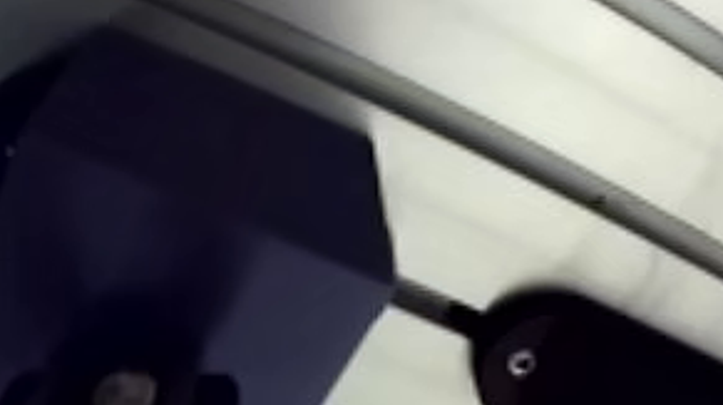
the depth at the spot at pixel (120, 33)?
222 mm

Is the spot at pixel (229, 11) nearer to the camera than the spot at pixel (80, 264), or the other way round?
the spot at pixel (80, 264)

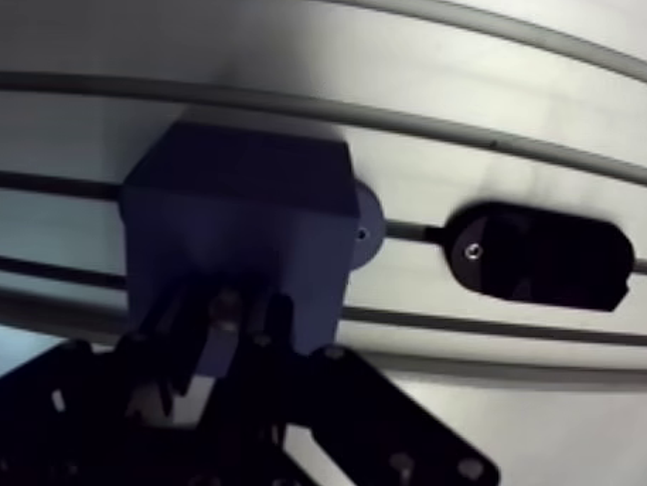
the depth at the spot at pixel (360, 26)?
203 mm

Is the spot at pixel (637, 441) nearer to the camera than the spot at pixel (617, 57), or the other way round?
the spot at pixel (617, 57)

